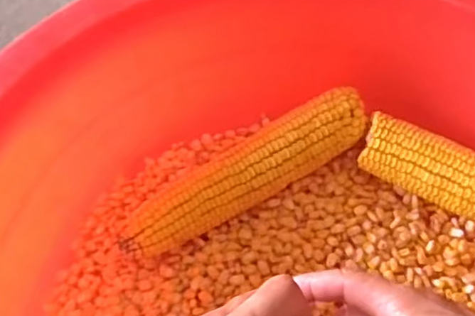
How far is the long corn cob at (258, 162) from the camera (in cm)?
46.6
